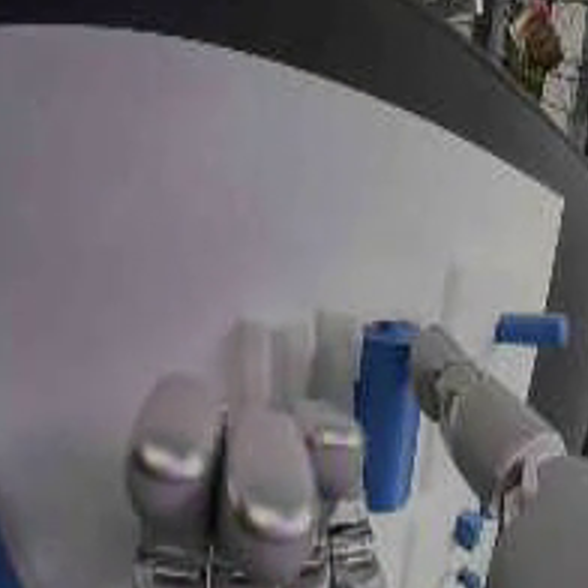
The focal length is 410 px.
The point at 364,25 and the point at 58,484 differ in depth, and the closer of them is the point at 58,484.
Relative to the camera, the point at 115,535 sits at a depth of 11.4 centimetres.
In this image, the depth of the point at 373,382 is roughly 13.8 centimetres.
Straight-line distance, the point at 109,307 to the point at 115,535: 5.6 centimetres.
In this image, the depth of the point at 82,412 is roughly 10.6 centimetres.
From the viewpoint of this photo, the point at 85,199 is 10.2 centimetres away.
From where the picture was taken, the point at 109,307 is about 10.9 centimetres away.
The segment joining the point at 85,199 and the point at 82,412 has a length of 4.5 centimetres.
